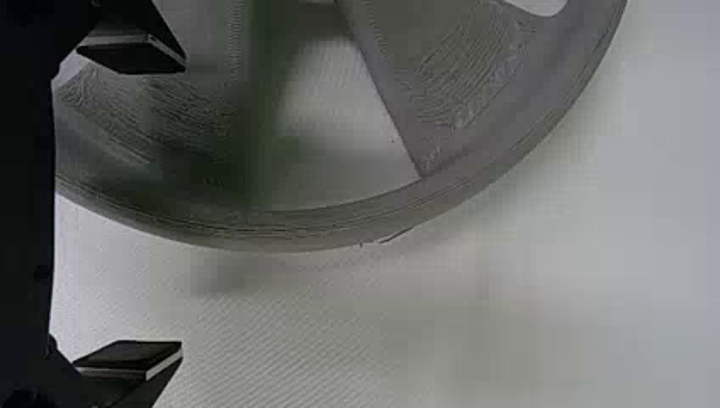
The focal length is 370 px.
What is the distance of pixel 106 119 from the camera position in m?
0.148

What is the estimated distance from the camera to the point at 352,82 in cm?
17.4

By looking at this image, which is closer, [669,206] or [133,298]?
[133,298]

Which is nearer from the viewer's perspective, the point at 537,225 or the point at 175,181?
the point at 175,181

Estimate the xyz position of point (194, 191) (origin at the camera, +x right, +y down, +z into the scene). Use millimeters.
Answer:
(-69, -7, 151)

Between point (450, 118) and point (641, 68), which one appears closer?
point (450, 118)

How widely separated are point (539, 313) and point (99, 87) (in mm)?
223

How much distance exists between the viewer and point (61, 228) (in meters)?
0.166

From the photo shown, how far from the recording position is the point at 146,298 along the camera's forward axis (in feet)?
0.549

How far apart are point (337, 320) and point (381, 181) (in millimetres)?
69

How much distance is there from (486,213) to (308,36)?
4.77 inches

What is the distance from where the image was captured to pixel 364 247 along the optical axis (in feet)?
0.578

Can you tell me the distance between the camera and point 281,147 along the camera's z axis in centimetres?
17.0

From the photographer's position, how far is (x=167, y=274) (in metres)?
0.169

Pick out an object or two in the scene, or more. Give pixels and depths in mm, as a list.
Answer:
- spoked wheel [462, 94]: 165 mm

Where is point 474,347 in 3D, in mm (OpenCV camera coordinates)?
(55, 68, 177)

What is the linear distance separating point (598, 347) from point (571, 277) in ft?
0.121

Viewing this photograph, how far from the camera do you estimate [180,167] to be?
154mm
